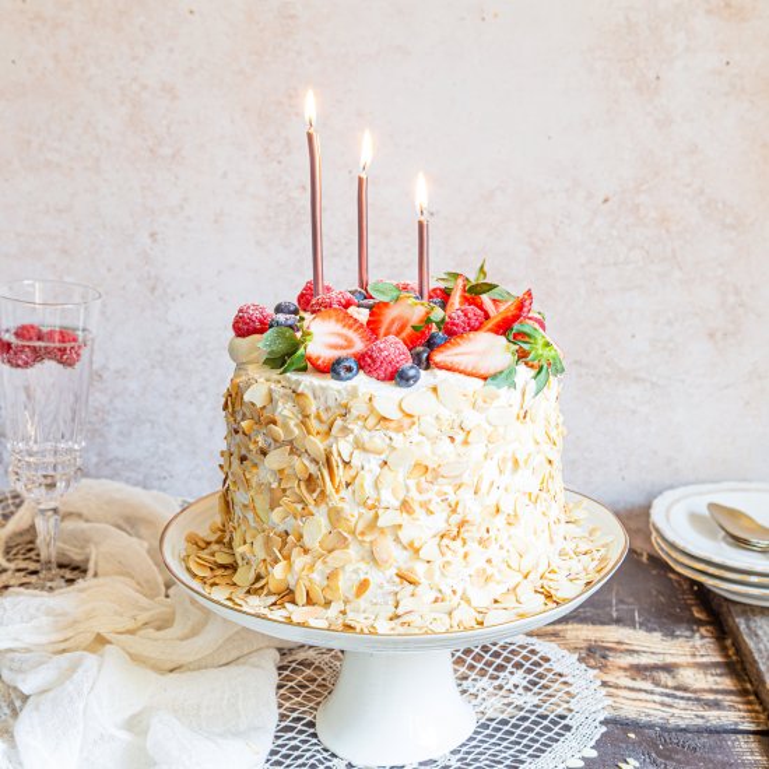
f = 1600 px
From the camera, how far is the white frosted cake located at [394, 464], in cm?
71.0

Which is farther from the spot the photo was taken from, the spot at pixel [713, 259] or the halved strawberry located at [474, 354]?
spot at pixel [713, 259]

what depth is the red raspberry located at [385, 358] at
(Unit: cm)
71.0

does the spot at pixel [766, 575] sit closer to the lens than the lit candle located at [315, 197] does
Nope

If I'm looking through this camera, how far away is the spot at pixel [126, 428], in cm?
103.9

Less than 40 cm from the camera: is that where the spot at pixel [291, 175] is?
Nope

